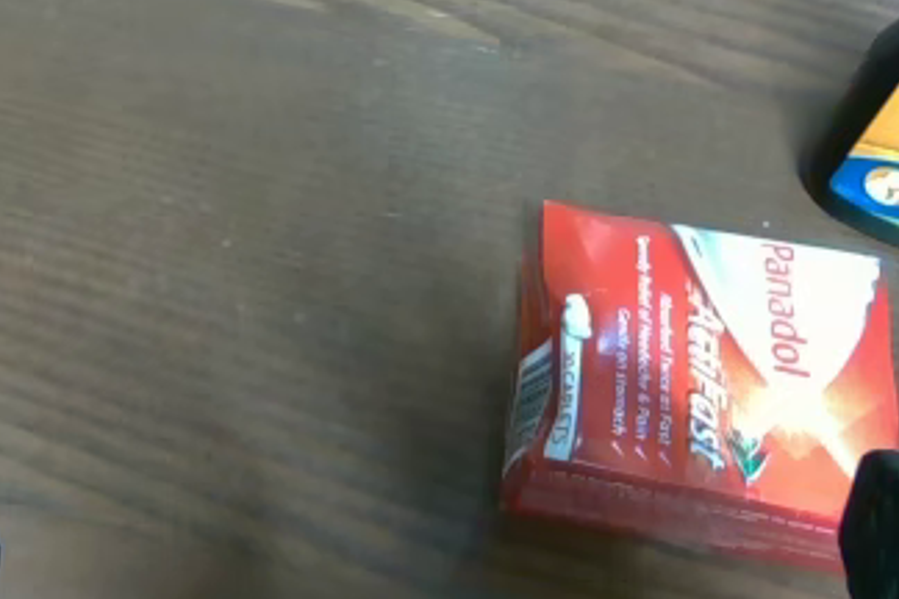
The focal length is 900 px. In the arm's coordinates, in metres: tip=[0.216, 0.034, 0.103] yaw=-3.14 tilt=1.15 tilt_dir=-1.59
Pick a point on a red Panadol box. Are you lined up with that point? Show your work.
Red Panadol box: pixel (706, 403)
Spot straight below the gripper: below the picture
Offset right in the picture ≈ 0.074 m
Offset up in the picture ≈ 0.053 m
Picture right, in the arm's axes = (cos(yaw), sin(yaw)) = (cos(-3.14), sin(-3.14)) = (-1.000, -0.002)
Picture up, in the arm's axes = (-sin(yaw), cos(yaw)) = (0.002, -1.000)
Move = offset right · picture right + offset up · picture up = 0.074 · (-1.000, -0.002) + 0.053 · (0.002, -1.000) = (-0.074, -0.053) m
New position = tip + move = (0.216, 0.034) + (-0.074, -0.053) = (0.142, -0.019) m
Distance to move = √((-0.074)² + (-0.053)²) = 0.091 m
Lined up (within 0.02 m)? 0.091 ≥ 0.02, so no
